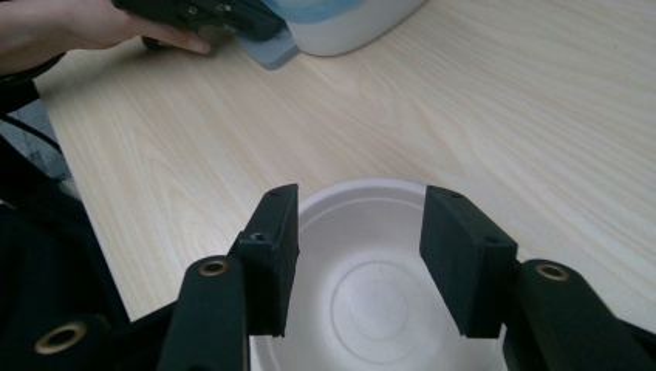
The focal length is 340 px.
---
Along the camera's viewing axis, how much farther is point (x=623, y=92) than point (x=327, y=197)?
3.6cm
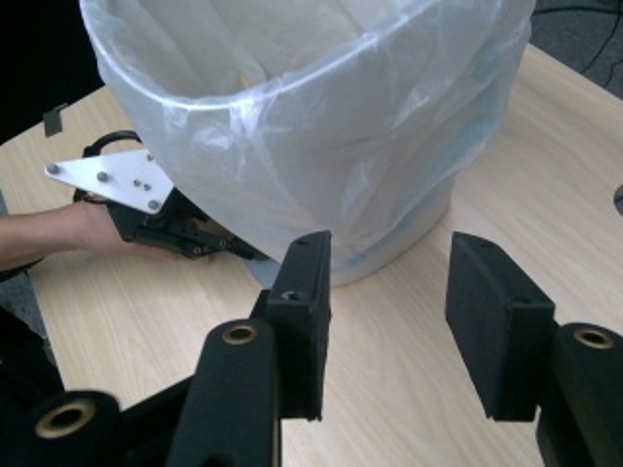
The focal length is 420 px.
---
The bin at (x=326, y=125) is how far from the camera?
18.3cm
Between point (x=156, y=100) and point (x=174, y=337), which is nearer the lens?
point (x=156, y=100)
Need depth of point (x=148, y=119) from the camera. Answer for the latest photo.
19.2cm
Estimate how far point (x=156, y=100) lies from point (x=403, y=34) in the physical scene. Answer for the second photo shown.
10.6cm
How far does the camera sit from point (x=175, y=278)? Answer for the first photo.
23.4cm
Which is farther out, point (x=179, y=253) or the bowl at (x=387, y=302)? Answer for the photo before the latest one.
point (x=179, y=253)
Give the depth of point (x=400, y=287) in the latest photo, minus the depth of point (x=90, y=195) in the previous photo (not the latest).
8.4cm
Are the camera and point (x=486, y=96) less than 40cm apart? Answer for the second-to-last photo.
yes
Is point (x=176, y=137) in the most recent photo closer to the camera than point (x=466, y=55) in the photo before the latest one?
yes
